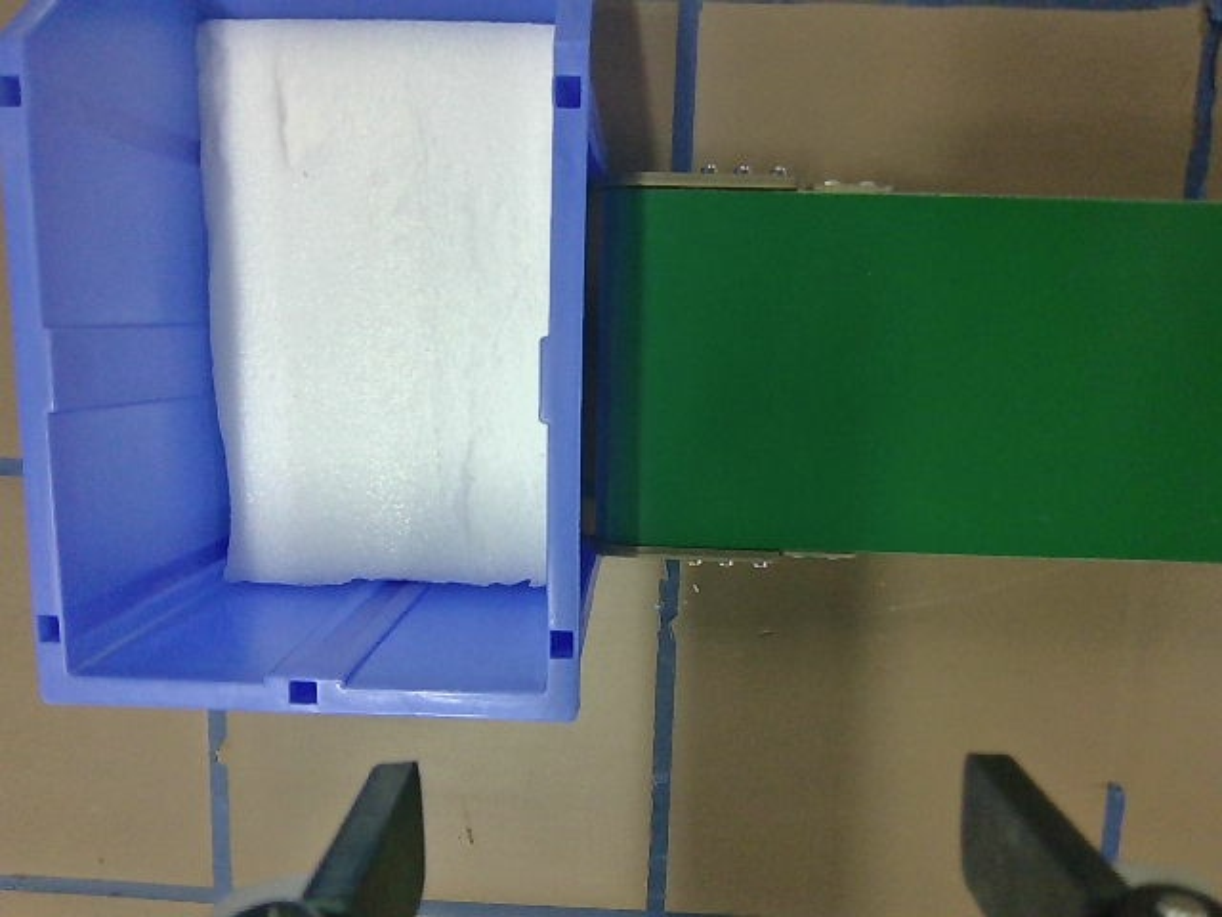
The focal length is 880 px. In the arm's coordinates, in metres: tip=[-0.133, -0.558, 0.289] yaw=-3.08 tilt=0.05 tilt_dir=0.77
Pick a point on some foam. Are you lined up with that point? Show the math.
Foam: at (379, 151)
Spot straight below the gripper: (665, 528)
Gap right in the picture ≈ -0.127 m
Gap up in the picture ≈ 0.162 m
Picture right, in the arm's axes = (cos(yaw), sin(yaw)) = (cos(-3.08), sin(-3.08)) = (-0.998, -0.062)
Picture up, in the arm's axes = (-sin(yaw), cos(yaw)) = (0.062, -0.998)
Move = gap right × picture right + gap up × picture up = -0.127 × (-0.998, -0.062) + 0.162 × (0.062, -0.998) = (0.137, -0.154) m
Goal = tip + move = (-0.133, -0.558) + (0.137, -0.154) = (0.004, -0.712) m
Distance to move = √(0.137² + (-0.154)²) = 0.206 m
Lined up (within 0.02 m)? 0.206 ≥ 0.02, so no
